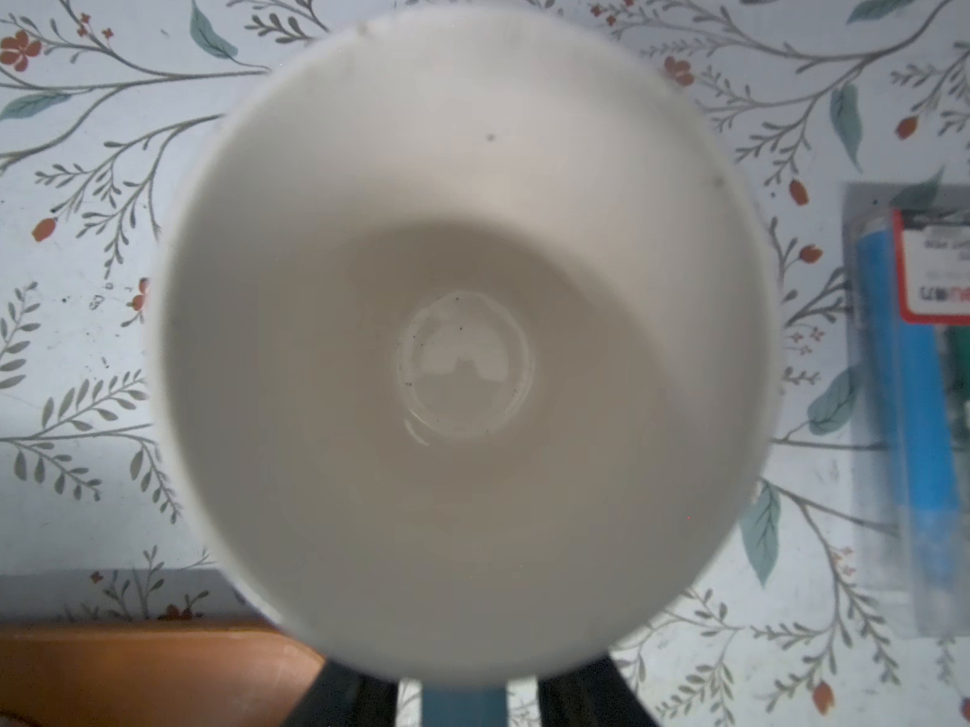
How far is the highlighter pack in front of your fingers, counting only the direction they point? Estimated 70 mm.
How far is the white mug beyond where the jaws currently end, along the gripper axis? 67 mm.
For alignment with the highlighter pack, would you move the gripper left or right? Going by the photo, right.
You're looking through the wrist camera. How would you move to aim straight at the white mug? Slide 0 mm to the left and 32 mm up.
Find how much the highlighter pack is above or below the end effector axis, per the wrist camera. 39 mm up in the wrist view.
